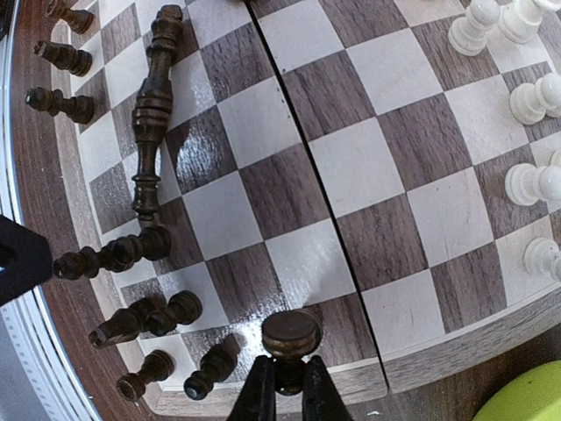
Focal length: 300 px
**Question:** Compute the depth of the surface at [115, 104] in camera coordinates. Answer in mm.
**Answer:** The depth is 135 millimetres.

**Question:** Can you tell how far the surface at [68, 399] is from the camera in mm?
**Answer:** I'd say 207 millimetres.

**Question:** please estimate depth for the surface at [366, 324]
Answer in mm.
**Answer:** Roughly 110 millimetres.

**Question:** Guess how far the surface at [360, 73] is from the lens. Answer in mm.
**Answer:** Somewhere near 105 millimetres.

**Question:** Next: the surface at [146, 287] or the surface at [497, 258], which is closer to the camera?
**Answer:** Closer: the surface at [497, 258]

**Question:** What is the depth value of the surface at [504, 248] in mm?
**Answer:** Roughly 95 millimetres from the viewpoint.

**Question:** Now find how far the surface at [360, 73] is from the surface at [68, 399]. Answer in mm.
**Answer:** That's roughly 370 millimetres.

